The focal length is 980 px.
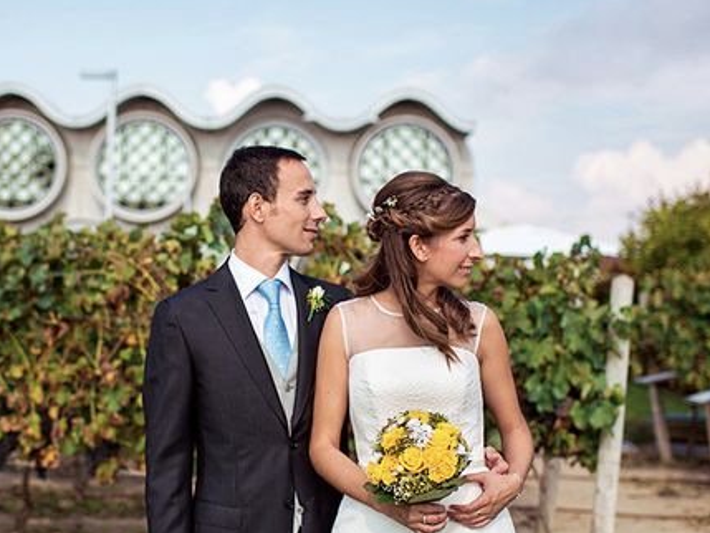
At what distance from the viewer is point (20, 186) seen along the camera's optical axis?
28.2m

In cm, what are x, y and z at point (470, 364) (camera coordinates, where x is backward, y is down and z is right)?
(-288, 29, 34)

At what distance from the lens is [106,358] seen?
621 cm

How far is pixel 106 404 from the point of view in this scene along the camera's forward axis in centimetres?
612

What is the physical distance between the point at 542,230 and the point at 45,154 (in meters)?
16.0

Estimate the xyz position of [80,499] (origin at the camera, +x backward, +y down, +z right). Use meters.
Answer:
(-9.30, 2.21, -2.62)

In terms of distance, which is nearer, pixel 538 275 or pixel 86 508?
pixel 538 275

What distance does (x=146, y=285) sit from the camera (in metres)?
6.05

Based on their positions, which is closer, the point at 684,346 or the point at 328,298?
the point at 328,298

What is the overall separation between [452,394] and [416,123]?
2603 cm

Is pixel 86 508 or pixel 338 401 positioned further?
pixel 86 508

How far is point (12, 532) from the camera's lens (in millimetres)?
8113

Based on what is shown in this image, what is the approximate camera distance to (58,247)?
605 centimetres

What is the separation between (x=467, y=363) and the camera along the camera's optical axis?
2.88 m

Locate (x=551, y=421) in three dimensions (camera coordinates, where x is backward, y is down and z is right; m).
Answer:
(-5.92, 0.93, 1.18)

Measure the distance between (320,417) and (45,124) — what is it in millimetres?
26678

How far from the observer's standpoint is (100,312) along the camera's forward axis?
20.1 feet

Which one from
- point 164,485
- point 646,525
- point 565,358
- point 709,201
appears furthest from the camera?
point 709,201

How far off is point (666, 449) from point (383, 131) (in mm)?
16930

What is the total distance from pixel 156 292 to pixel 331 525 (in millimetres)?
3290

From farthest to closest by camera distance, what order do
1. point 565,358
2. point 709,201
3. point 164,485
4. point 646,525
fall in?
point 709,201, point 646,525, point 565,358, point 164,485

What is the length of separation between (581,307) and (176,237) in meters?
2.46

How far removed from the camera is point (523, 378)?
19.3 feet
